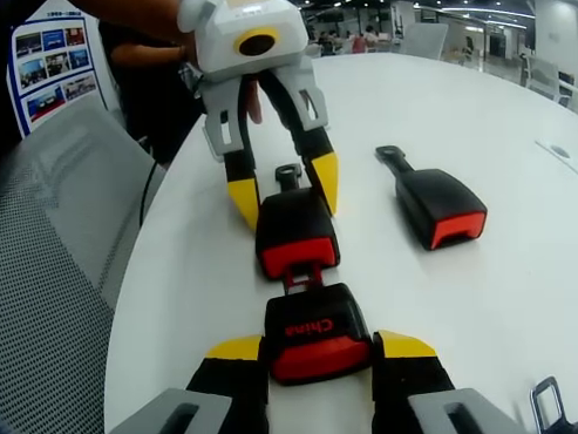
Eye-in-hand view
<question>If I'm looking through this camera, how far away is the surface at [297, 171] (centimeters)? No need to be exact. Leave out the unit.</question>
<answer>26</answer>
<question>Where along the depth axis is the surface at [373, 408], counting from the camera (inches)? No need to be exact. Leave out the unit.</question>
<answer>4</answer>
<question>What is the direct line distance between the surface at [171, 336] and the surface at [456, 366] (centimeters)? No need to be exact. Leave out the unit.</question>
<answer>18</answer>
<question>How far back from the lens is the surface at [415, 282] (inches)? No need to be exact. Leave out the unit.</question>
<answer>5</answer>
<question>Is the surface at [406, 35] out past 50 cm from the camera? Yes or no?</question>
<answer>Yes</answer>
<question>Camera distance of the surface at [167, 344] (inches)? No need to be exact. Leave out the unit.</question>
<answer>6</answer>
